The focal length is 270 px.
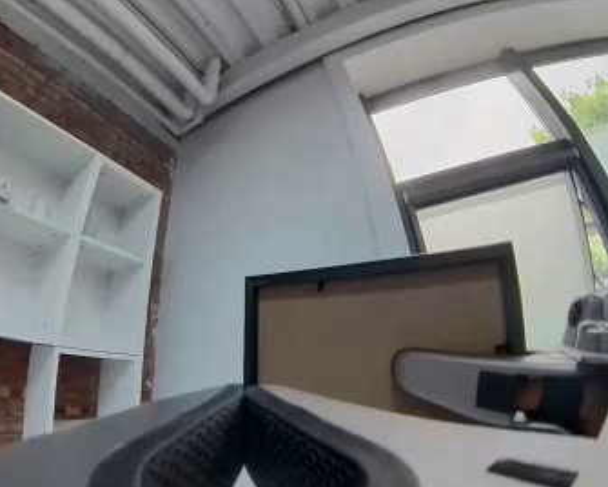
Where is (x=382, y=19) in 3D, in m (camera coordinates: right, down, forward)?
(0.466, -1.191, 1.269)

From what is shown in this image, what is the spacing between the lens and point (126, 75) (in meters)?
1.106

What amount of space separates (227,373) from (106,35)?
1.605 m

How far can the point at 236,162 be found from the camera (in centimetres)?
142.2

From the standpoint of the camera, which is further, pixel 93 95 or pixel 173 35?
pixel 173 35

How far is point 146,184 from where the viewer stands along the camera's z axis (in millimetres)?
960

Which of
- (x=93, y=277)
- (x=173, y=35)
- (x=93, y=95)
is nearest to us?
(x=93, y=277)

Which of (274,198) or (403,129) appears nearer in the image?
(274,198)

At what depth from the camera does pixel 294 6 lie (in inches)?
51.31

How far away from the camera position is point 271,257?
111.8 centimetres

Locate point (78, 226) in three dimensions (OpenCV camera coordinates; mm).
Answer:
(-669, -61, 652)

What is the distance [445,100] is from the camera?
1.490 meters

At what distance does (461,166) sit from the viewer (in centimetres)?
123.7

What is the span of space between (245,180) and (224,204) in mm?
163

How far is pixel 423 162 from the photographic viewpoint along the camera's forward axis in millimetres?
1397

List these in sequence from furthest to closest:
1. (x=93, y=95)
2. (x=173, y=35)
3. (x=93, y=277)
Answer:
(x=173, y=35), (x=93, y=95), (x=93, y=277)

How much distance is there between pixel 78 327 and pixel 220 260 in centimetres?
66.4

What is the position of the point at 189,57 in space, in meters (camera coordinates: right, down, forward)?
(-0.662, -1.188, 1.443)

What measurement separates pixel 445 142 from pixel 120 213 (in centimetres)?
165.0

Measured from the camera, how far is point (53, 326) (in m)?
0.508

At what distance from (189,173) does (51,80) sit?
92.0 cm

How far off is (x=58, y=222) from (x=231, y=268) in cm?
71.6

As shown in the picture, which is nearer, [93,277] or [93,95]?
[93,277]
